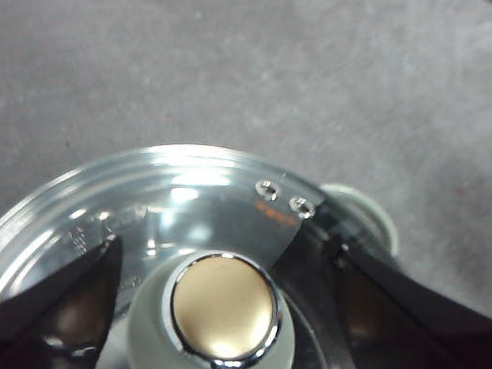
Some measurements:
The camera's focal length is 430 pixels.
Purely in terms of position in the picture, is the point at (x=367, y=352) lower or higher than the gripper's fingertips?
Lower
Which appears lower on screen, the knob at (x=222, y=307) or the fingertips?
The knob at (x=222, y=307)
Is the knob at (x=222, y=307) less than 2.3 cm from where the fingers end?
No
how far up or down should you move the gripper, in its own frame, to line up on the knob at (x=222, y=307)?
Down: 3.6 cm
